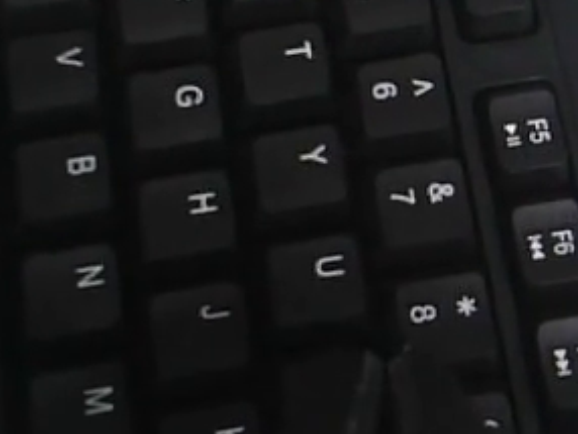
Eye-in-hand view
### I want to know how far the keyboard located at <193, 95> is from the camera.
Around 16.8 cm.

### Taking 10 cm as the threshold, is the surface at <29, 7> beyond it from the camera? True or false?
true

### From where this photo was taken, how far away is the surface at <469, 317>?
Approximately 15.5 cm.

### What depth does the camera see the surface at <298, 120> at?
The camera is 16.9 cm from the surface at <298, 120>.

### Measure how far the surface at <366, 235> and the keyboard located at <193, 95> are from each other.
Just about 3.8 cm.

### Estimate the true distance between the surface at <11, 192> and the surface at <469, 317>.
They're about 7.7 cm apart.

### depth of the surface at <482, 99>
The camera is 16.5 cm from the surface at <482, 99>.

